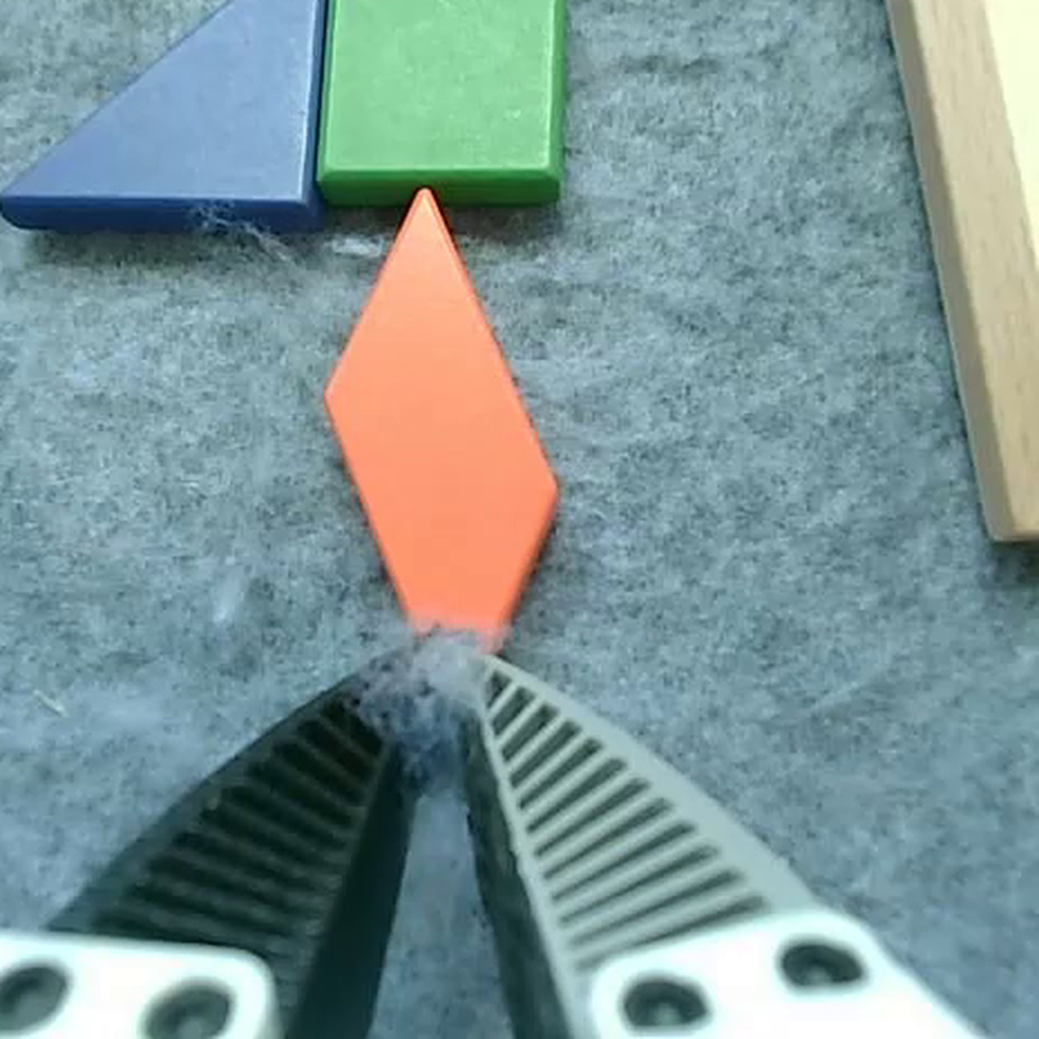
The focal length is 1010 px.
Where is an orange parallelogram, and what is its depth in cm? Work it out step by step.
Location: (441, 447)
Endpoints: (376, 286), (510, 622)
Span in pixels = √((510 − 376)² + (622 − 286)²) = 362 px
True span ≈ 4.9 cm
Depth = focal length × true span ÷ span in pixels = 1010 × 4.9 ÷ 362 = 13.7 cm
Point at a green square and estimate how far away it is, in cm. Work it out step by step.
Location: (445, 77)
Endpoints: (322, 87), (564, 87)
Span in pixels = 564 − 322 = 242 px
True span ≈ 3.4 cm
Depth = focal length × true span ÷ span in pixels = 1010 × 3.4 ÷ 242 = 14.2 cm
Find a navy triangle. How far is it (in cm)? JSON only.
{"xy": [204, 135], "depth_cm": 14.4}
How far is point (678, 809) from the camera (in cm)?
9.3
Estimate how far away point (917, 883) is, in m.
0.13
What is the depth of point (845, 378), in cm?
14.1
